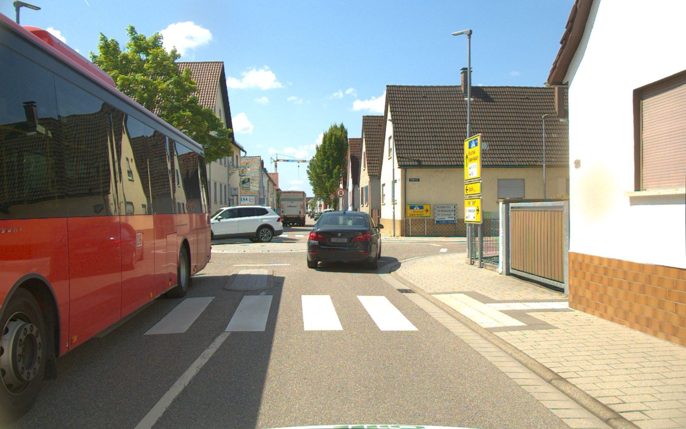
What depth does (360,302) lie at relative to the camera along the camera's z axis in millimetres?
9715

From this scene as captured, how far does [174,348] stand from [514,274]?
29.3 feet

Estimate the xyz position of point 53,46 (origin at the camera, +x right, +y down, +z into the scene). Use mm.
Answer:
(-2791, -1482, 5458)

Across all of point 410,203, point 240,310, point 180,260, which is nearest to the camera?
point 240,310

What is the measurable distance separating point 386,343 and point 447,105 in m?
30.5

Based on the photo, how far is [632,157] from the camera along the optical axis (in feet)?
24.0

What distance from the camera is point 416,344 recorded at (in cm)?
669

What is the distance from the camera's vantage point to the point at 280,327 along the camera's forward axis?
7552mm

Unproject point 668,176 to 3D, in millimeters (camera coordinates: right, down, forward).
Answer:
(3694, -384, 6655)

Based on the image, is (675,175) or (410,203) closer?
(675,175)

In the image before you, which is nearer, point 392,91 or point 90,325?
point 90,325

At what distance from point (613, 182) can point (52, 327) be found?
685 cm

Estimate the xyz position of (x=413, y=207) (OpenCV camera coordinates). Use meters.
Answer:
(3.64, -0.18, 32.42)

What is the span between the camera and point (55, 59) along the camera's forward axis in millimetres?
5279

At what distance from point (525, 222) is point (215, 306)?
6.90 meters

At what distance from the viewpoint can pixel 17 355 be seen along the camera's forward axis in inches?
165

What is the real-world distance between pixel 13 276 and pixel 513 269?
11147 mm

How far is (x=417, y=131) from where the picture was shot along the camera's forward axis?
112 feet

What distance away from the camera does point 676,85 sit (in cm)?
652

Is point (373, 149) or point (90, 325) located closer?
point (90, 325)

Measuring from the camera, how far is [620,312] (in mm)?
7590

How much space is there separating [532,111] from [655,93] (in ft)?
99.7

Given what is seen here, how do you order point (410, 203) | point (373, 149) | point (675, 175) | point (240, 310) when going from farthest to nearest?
point (373, 149) → point (410, 203) → point (240, 310) → point (675, 175)
